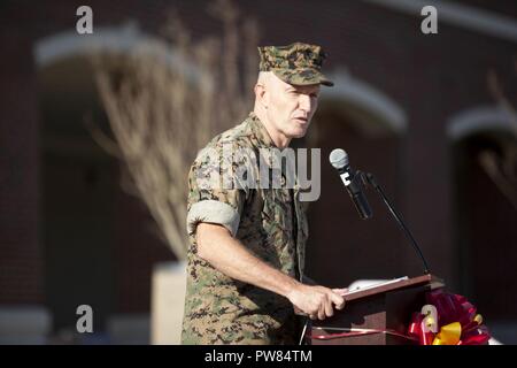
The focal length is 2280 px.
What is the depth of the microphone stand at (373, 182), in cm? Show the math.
Edges: (360, 171), (430, 271)
Physical span across the line of sight: about 40.1 cm
Span in pixels = sqrt((430 - 360)^2 + (271 - 171)^2) = 122 px
Depth = focal length * physical span / span in pixels = 2280 * 40.1 / 122 = 749.4 cm
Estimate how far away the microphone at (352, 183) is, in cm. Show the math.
Edges: (333, 149), (371, 214)
Physical span across the line of sight: about 24.5 cm
Span in pixels = sqrt((371 - 333)^2 + (214 - 149)^2) = 75 px
Depth = focal length * physical span / span in pixels = 2280 * 24.5 / 75 = 744.8 cm
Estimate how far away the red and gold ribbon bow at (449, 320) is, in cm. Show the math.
Edges: (407, 332), (489, 332)
Physical span across the line of sight: about 25.9 cm
Span in pixels = 489 - 407 = 82 px
Depth = focal length * physical span / span in pixels = 2280 * 25.9 / 82 = 720.1 cm
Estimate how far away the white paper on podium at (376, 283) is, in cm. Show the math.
Edges: (345, 291), (407, 276)
Physical span across the line of sight: about 19.3 cm
Span in pixels = sqrt((407 - 345)^2 + (291 - 276)^2) = 64 px
Depth = focal length * physical span / span in pixels = 2280 * 19.3 / 64 = 687.6 cm
